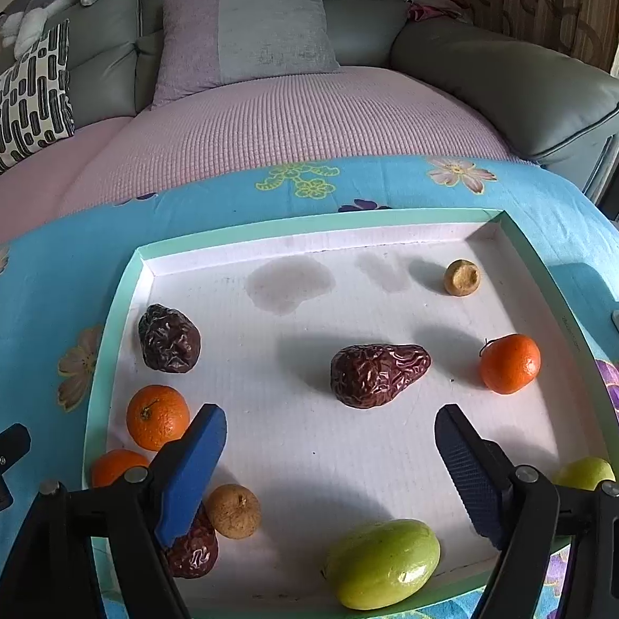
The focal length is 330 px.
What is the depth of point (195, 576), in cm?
10.6
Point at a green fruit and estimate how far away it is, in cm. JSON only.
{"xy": [375, 567], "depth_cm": 9.9}
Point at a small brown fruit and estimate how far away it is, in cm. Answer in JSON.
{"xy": [233, 507], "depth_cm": 12.4}
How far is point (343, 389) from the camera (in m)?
0.16
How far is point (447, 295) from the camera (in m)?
0.21
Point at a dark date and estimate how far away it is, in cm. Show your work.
Position in the image: (366, 375)
Opposite edges: (380, 344), (380, 404)
Size in pixels = 404 - 344 = 60 px
True size: about 3.0 cm
Depth = focal length * true size / size in pixels = 330 * 3.0 / 60 = 16.5 cm
